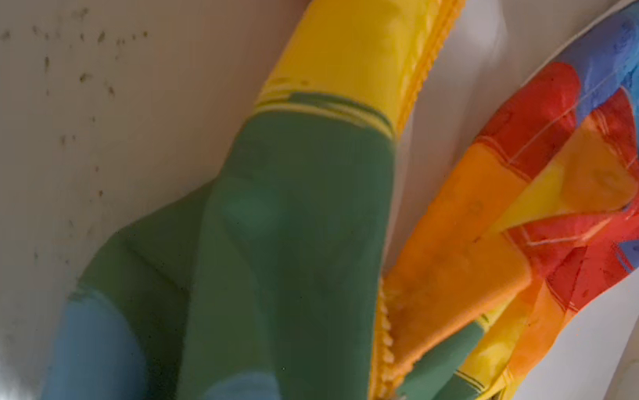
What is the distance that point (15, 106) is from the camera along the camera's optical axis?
128 millimetres

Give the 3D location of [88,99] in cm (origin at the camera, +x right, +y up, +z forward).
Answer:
(-6.1, 2.3, 14.0)

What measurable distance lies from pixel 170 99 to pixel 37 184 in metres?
0.043

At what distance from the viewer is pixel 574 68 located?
0.263 m

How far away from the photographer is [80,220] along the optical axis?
14.5cm

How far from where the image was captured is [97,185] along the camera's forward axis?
14.6 centimetres

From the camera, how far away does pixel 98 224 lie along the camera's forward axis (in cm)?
14.8

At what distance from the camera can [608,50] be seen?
0.269 metres

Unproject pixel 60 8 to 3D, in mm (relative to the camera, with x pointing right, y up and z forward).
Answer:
(-62, 42, 131)

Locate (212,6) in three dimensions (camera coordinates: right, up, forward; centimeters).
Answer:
(-3.1, 5.0, 15.8)

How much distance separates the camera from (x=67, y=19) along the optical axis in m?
0.133

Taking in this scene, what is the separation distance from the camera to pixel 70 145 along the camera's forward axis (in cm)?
13.9

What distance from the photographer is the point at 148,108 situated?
0.152 meters
